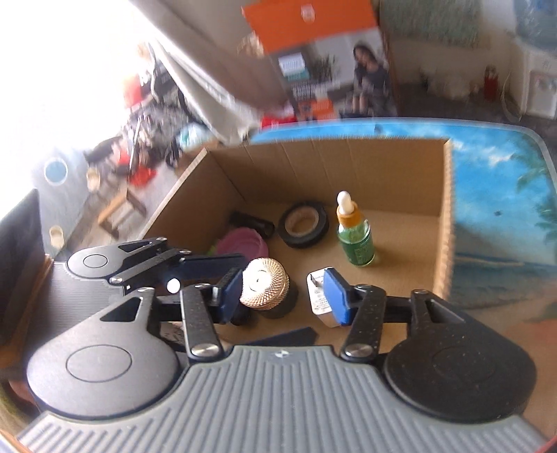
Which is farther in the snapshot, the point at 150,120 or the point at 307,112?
the point at 150,120

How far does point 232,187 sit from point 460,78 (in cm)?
147.8

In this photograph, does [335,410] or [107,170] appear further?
[107,170]

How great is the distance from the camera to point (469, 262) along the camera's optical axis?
9.17 inches

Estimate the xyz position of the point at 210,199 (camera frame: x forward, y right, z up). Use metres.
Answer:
(0.380, -0.107, 0.020)

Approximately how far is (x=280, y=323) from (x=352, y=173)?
0.192m

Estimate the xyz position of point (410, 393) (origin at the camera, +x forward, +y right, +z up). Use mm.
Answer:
(39, 26, -37)

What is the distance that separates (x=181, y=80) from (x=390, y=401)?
1530 mm

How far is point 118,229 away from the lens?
158.1cm

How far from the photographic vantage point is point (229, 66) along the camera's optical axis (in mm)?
1194

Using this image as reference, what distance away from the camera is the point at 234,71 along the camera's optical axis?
1.224 metres

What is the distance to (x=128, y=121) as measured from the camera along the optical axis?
5.537ft

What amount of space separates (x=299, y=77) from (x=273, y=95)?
506 mm

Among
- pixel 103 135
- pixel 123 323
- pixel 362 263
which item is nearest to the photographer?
pixel 123 323

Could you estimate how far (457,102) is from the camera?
1086 mm

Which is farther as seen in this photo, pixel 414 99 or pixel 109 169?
pixel 109 169

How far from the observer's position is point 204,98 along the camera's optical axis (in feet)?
4.362

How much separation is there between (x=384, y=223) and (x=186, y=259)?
237mm

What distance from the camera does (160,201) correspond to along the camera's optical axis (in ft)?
5.203

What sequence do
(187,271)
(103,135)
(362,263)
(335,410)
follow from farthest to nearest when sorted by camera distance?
(103,135), (362,263), (187,271), (335,410)

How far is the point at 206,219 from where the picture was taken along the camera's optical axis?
37.9cm

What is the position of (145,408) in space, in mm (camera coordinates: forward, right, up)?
(35, -26, -38)

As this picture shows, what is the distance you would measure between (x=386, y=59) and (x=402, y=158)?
30.33 inches
